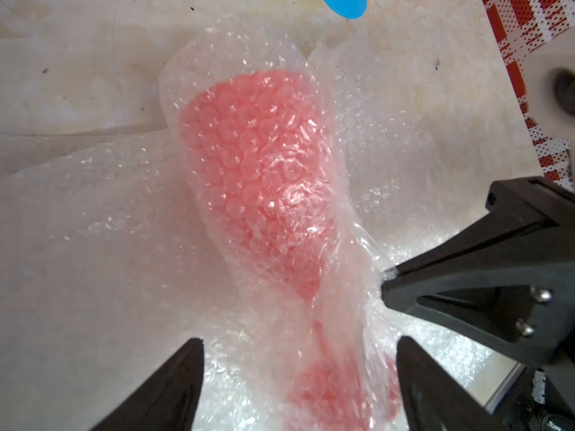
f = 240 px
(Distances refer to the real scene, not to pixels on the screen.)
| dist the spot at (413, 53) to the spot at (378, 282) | 34cm |
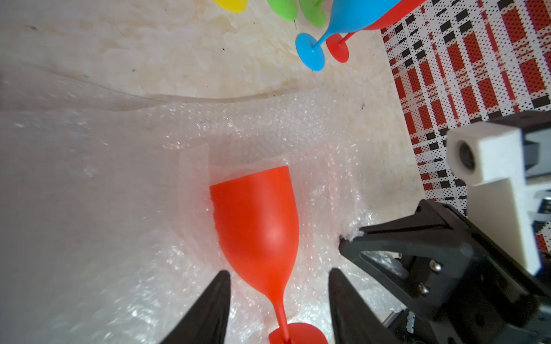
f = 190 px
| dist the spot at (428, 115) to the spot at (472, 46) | 17cm |
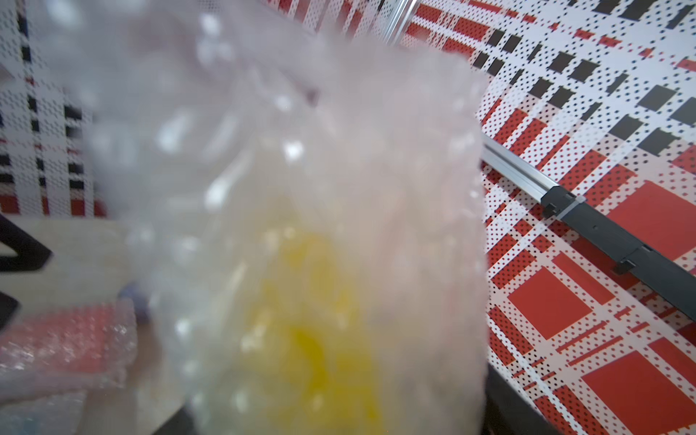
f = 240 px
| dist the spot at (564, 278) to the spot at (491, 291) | 10cm |
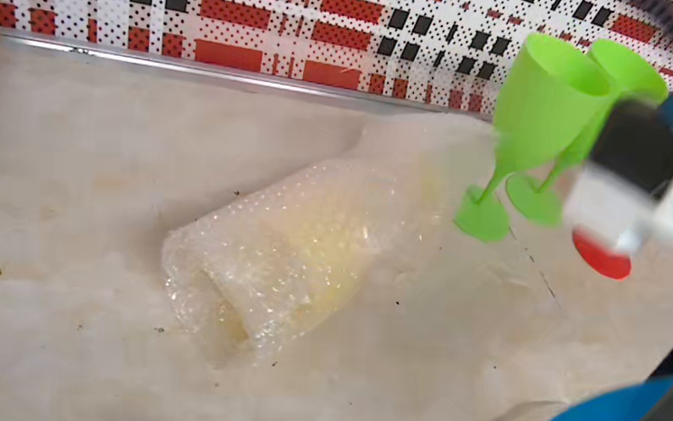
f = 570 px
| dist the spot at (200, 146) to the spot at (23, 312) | 20cm |
